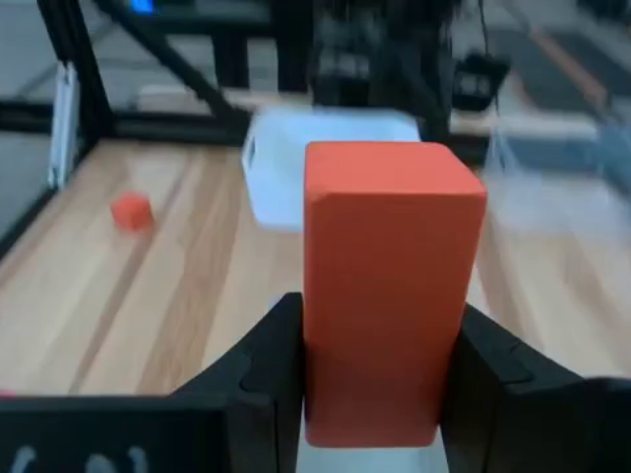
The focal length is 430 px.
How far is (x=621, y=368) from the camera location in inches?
14.58

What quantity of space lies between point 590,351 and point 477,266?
0.13 metres

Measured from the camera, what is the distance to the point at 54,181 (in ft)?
1.72

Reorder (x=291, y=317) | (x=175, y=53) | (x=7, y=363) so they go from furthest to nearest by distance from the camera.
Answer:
(x=175, y=53) > (x=7, y=363) > (x=291, y=317)

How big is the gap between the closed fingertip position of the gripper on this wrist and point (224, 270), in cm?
34.3

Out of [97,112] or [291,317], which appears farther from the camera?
[97,112]

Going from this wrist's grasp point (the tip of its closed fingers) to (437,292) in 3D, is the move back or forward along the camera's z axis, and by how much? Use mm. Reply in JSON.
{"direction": "back", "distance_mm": 33}

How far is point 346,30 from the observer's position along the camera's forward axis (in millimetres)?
354

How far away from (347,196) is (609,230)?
1.779 feet

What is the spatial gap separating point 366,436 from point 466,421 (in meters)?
0.03

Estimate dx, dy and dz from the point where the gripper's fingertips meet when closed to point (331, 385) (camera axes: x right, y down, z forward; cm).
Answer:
(-0.7, 1.1, -2.2)

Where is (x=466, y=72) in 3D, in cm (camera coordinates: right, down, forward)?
(13.3, -14.5, 37.7)

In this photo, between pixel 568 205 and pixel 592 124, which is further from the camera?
pixel 592 124

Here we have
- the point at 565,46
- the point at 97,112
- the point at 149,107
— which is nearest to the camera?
the point at 97,112

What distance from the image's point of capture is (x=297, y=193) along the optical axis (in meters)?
0.44

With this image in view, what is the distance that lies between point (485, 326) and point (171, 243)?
0.42 meters

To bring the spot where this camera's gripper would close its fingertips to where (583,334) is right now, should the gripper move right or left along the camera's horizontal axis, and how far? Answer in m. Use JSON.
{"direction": "right", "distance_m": 0.240}

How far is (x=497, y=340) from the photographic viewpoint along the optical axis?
76mm

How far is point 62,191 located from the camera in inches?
20.35

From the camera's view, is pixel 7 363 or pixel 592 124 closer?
pixel 7 363

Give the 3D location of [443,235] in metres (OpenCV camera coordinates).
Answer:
(0.022, 0.000, 0.072)

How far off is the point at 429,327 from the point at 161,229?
1.449ft

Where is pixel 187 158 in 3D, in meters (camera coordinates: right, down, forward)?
(-0.175, -0.107, 0.582)

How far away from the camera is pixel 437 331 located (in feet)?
0.26

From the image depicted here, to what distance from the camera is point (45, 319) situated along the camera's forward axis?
1.249ft

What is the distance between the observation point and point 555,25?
378.4cm

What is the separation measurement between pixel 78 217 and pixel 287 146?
0.848 feet
